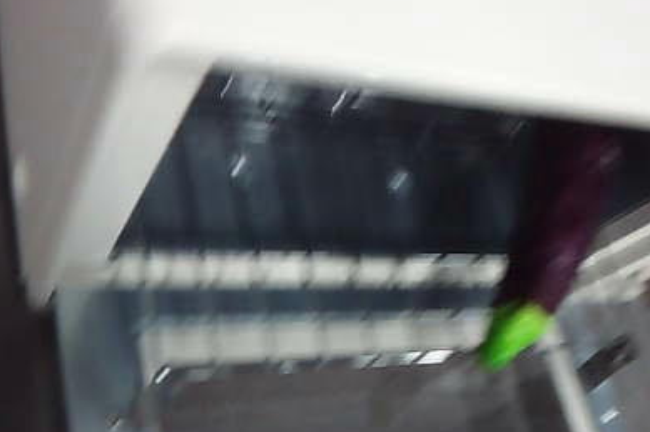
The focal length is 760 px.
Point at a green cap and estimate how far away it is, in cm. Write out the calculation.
Position in the image: (518, 324)
Opposite edges: (480, 360), (537, 303)
Size in the image = √((537 - 480)² + (360 - 303)²) = 81 px
Actual size ≈ 3.4 cm
Distance = focal length · actual size / size in the image = 760 · 3.4 / 81 = 31.9 cm
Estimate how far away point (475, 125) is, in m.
0.457
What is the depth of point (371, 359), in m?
0.405
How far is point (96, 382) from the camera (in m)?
0.288
